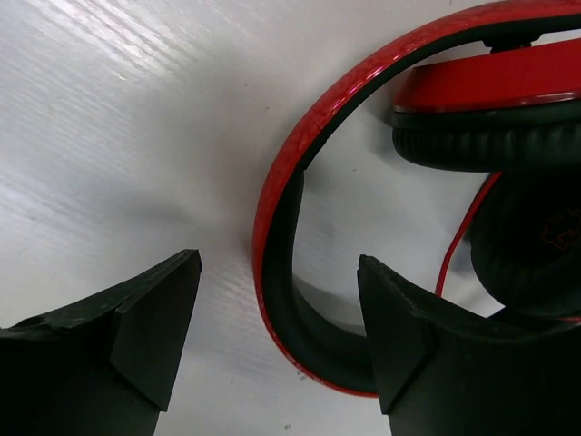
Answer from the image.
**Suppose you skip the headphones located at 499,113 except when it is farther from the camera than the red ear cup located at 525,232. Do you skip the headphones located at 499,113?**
yes

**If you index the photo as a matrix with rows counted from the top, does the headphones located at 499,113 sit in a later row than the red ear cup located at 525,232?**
no

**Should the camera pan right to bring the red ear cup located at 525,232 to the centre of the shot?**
yes

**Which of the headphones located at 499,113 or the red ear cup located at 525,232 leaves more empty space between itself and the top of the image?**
the red ear cup

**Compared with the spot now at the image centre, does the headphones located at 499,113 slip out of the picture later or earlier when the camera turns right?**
later

